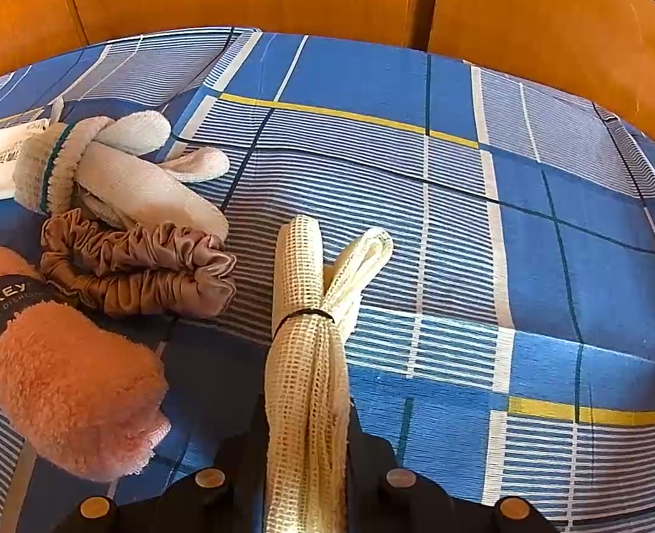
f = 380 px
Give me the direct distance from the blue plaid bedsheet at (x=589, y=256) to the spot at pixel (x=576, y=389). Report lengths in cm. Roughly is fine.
About 8 centimeters.
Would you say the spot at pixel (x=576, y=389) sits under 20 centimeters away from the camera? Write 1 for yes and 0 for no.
1
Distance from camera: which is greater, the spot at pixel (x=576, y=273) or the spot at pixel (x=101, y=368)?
The spot at pixel (x=576, y=273).
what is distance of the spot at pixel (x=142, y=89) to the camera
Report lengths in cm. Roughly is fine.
About 24 centimeters.
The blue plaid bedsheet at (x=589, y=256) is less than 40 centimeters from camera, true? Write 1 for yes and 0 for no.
1
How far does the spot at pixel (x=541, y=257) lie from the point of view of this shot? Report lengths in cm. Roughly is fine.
About 17 centimeters.
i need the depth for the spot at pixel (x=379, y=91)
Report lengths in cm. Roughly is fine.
About 23 centimeters.
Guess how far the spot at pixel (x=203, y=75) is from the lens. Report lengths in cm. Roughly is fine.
About 24 centimeters.
